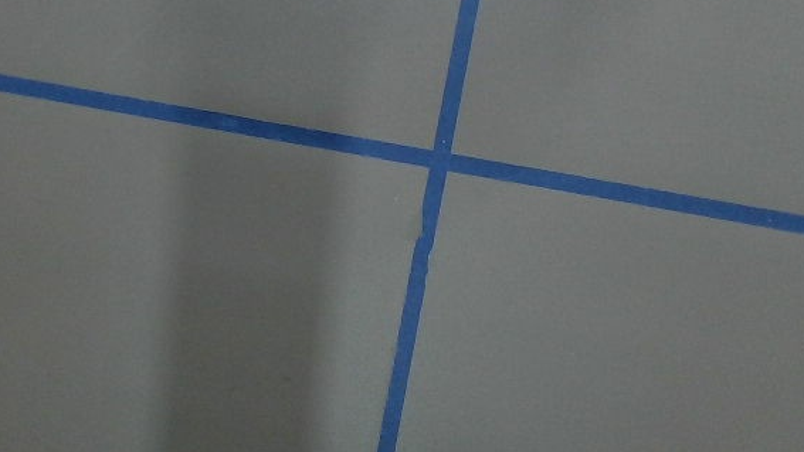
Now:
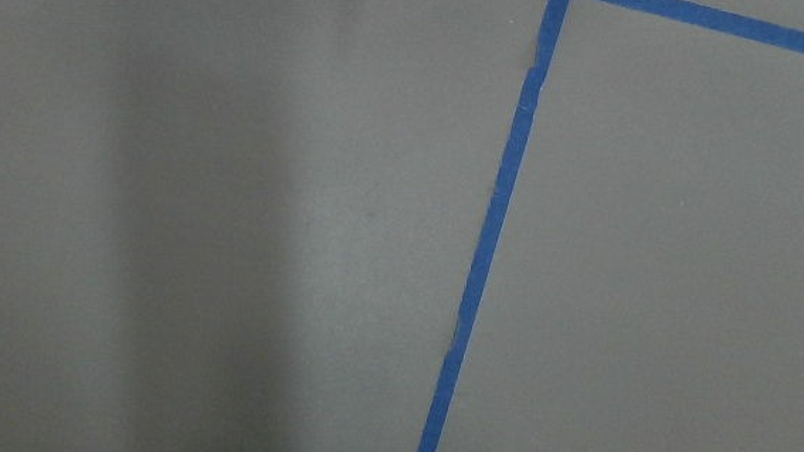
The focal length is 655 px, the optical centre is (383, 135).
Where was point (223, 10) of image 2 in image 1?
[147, 204]
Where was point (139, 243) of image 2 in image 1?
[81, 415]
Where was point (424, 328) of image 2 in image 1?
out of view
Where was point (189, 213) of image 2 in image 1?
[124, 385]
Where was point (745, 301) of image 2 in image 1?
[649, 446]
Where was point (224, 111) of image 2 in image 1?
[151, 291]
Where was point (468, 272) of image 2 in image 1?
[380, 430]
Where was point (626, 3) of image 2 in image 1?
[496, 176]
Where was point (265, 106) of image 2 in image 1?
[187, 286]
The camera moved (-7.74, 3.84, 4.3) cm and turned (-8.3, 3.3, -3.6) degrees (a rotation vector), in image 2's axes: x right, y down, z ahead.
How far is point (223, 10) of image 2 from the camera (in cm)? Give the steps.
Same point in image 1: (147, 204)
Lens distortion: small
With the camera's turn undone = (147, 204) rotated by (8.3, -3.3, 3.6) degrees = (103, 93)
Disparity in x = 103 - 223 = -120 px
Pixels from centre = 103 - 383 = -280 px
Depth = (focal length × move right - pixels from centre × move ahead) / disparity = (655 × (-7.74) - (-280) × 4.3) / (-120) = (-5069.7 - (-1204)) / (-120) = -3865.7 / (-120) = 32.2 cm
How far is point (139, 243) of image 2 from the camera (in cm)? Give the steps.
Same point in image 1: (81, 415)
Lens distortion: small
With the camera's turn undone = (81, 415) rotated by (8.3, -3.3, 3.6) degrees = (36, 295)
Disparity in x = 36 - 139 = -103 px
Pixels from centre = 36 - 383 = -347 px
Depth = (focal length × move right - pixels from centre × move ahead) / disparity = (655 × (-7.74) - (-347) × 4.3) / (-103) = (-5069.7 - (-1492.1)) / (-103) = -3577.6 / (-103) = 34.7 cm
